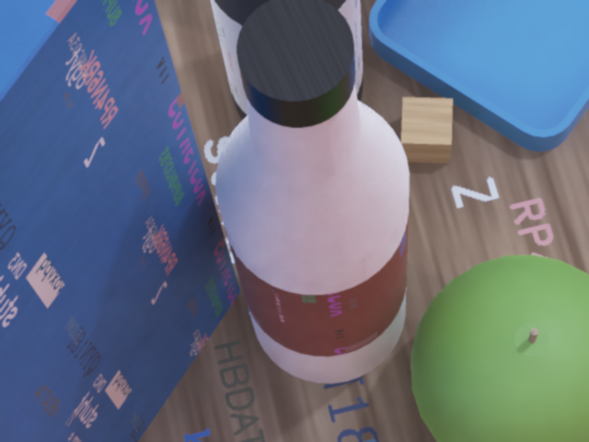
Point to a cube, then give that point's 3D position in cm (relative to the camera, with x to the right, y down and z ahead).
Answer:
(427,129), at (5.2, -3.6, 62.6)

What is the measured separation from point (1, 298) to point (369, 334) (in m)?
0.18

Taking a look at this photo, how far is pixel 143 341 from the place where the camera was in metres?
0.55

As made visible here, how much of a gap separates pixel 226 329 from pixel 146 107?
205 millimetres

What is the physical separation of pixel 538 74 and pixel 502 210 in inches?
2.36

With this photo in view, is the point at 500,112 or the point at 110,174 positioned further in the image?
the point at 500,112

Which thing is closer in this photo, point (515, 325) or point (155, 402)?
point (515, 325)

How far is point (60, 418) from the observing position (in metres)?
0.51

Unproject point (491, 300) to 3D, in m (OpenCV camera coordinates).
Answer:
(0.068, 0.027, 0.548)

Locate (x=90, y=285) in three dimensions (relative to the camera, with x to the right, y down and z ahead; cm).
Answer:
(-6.0, 1.9, 46.8)

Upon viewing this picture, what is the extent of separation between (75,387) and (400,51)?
0.21 m

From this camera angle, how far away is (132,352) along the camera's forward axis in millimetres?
541

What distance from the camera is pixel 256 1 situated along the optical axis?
534mm

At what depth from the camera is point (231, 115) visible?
654 mm

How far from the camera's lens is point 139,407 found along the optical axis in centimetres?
58.5

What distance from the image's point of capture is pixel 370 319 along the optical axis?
21.65 inches

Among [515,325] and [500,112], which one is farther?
[500,112]

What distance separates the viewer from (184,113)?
46.2cm
